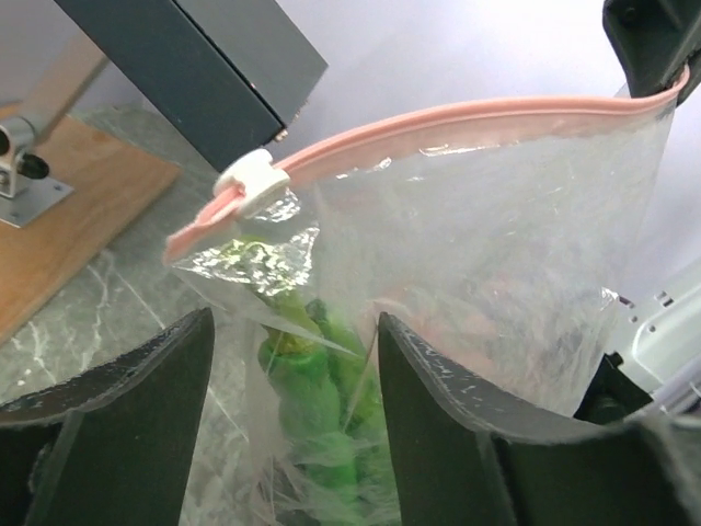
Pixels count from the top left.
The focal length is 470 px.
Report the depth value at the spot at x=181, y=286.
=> 47.5 centimetres
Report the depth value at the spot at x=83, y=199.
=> 49.2 centimetres
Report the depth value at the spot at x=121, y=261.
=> 46.2 centimetres
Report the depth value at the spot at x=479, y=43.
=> 65.5 centimetres
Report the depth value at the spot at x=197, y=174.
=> 69.7 centimetres
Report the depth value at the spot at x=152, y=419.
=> 9.1 centimetres
